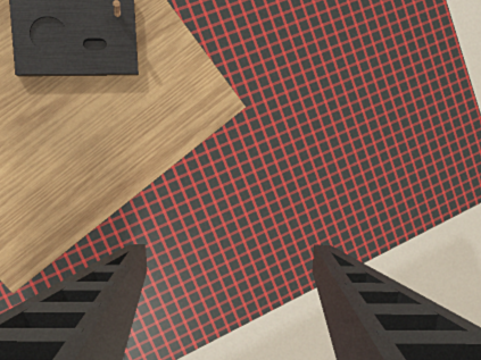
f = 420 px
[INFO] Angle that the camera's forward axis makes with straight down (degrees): 16
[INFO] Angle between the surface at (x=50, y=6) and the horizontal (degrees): 0
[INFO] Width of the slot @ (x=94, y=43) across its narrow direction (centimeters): 1.1
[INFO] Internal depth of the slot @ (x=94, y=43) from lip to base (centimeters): 1.0
